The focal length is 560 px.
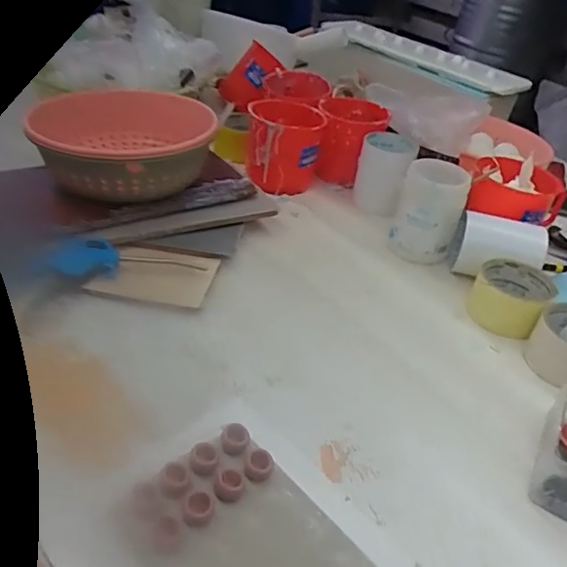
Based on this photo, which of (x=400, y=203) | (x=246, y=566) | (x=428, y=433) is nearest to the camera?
(x=246, y=566)

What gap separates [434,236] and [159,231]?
0.354 meters

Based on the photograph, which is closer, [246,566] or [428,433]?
[246,566]

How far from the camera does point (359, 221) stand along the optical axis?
84.3 centimetres

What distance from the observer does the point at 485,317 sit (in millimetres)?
662

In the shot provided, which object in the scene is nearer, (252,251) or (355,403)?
(355,403)

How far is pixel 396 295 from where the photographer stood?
2.321 feet

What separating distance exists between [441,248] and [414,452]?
1.086 ft

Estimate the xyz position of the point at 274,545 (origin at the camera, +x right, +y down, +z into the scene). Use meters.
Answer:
(-0.006, 0.174, 0.377)

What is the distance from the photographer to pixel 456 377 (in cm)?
60.2

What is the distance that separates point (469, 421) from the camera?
1.832 feet

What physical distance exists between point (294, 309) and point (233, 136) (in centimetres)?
37.7

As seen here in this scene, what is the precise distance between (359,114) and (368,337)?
441mm

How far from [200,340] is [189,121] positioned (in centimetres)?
36.8

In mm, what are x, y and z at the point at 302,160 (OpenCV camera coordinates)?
(28, -182, 835)

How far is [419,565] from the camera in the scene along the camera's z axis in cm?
41.3

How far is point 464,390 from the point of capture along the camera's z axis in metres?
0.590

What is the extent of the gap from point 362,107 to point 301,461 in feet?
2.084

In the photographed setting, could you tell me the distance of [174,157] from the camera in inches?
25.21

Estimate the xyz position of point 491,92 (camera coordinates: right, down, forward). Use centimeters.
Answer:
(39.0, -35.9, 106.0)

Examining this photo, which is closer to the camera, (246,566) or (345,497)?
(246,566)

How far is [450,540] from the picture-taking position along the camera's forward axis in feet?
1.424

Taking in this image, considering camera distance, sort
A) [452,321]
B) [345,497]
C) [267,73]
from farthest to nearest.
[267,73] → [452,321] → [345,497]
